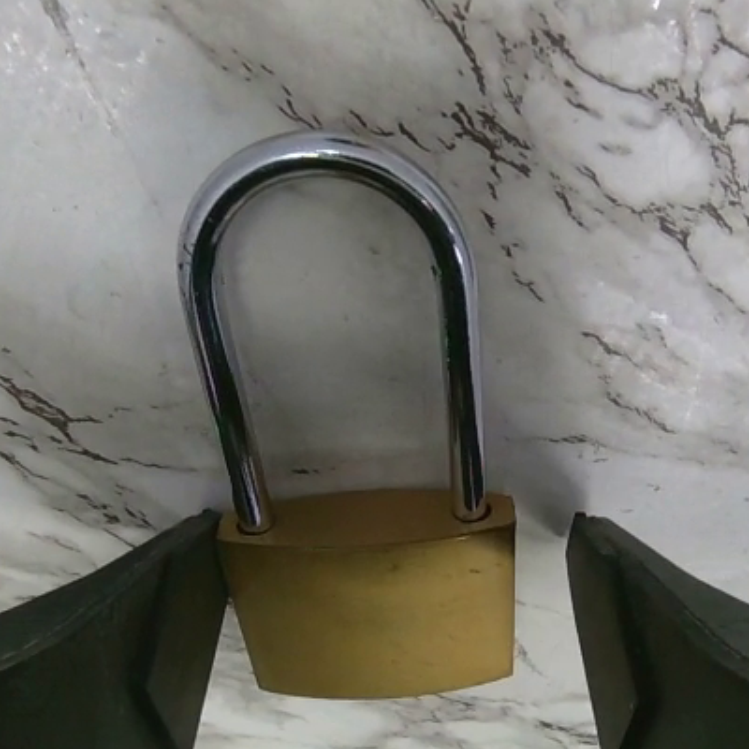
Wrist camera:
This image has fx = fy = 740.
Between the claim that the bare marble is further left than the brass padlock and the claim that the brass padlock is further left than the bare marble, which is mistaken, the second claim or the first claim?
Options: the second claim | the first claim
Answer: the first claim
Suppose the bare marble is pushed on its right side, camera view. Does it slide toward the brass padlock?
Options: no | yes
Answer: yes
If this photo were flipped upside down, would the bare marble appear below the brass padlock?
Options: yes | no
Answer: yes
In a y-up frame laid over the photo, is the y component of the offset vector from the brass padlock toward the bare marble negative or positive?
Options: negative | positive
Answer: positive
